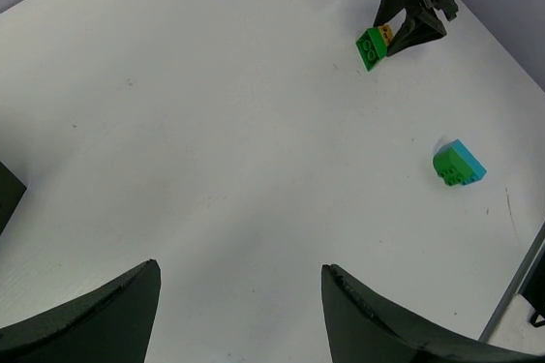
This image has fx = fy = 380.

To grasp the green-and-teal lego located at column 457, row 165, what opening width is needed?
65 mm
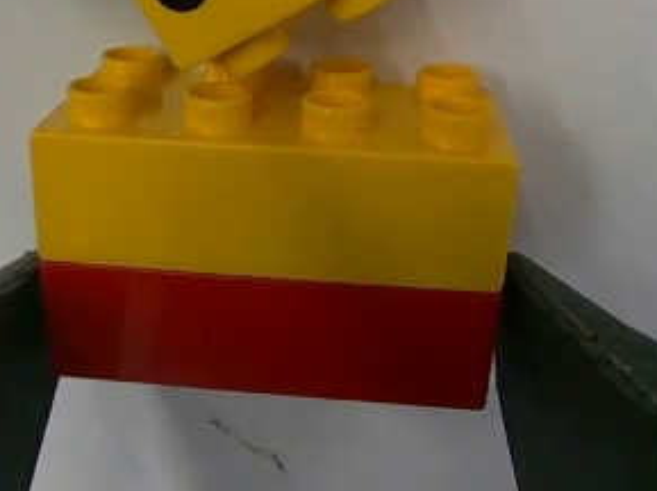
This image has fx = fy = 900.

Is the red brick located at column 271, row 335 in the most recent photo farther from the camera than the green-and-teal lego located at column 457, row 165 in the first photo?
No
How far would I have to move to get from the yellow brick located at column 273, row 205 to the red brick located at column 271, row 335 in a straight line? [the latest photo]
20 mm
